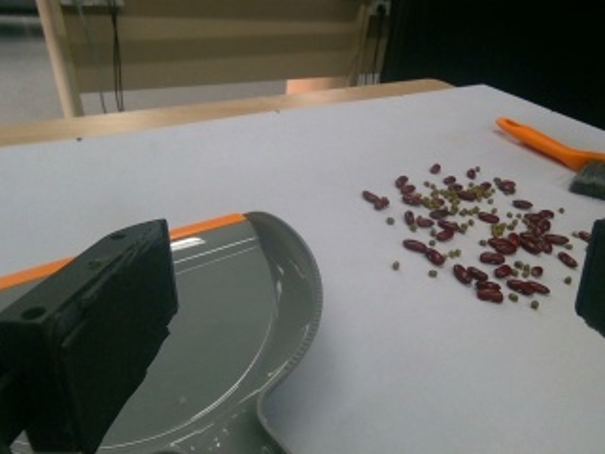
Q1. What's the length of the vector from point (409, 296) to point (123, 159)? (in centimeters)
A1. 25

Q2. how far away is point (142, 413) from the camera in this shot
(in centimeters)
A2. 17

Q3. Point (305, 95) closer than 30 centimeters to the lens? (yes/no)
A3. no

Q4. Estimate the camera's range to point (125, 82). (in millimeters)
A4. 1424

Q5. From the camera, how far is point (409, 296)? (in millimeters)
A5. 239

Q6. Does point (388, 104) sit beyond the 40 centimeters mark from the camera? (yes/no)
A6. yes

